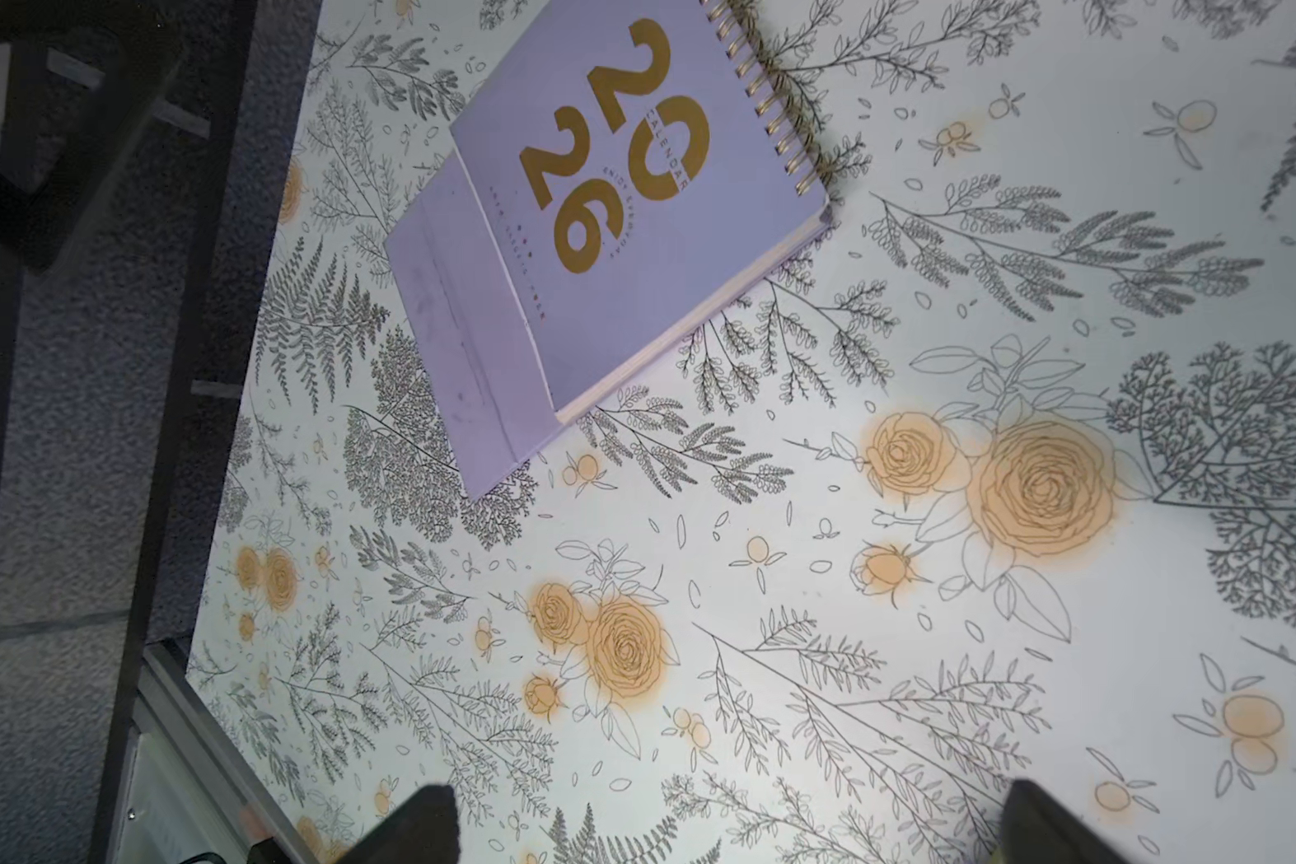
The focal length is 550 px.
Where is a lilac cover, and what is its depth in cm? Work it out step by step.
Location: (599, 314)
Edges: (497, 243), (741, 83)
Span in the image = √((741 - 497)² + (243 - 83)²) = 292 px
Actual span ≈ 13.5 cm
Depth = focal length · actual span / span in the image = 550 · 13.5 / 292 = 25.4 cm
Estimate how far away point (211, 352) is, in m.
0.423
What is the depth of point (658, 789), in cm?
23.8
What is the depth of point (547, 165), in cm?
25.8
